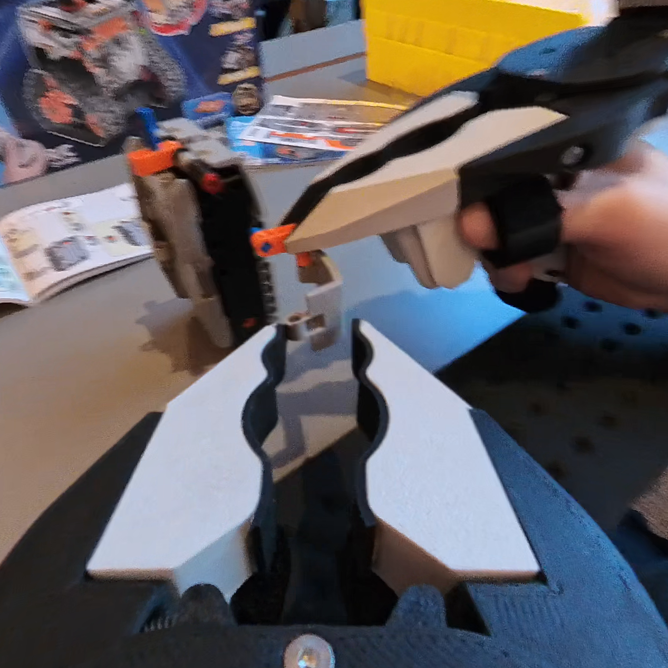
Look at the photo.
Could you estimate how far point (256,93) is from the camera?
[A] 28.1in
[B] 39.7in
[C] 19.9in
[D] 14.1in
C

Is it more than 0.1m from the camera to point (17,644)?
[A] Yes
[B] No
B

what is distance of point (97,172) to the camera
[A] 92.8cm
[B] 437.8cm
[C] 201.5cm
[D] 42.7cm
D

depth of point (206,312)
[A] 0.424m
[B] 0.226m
B

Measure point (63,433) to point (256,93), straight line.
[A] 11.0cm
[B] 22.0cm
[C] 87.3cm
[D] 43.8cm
D

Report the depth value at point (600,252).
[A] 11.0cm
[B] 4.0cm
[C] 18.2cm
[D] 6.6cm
C

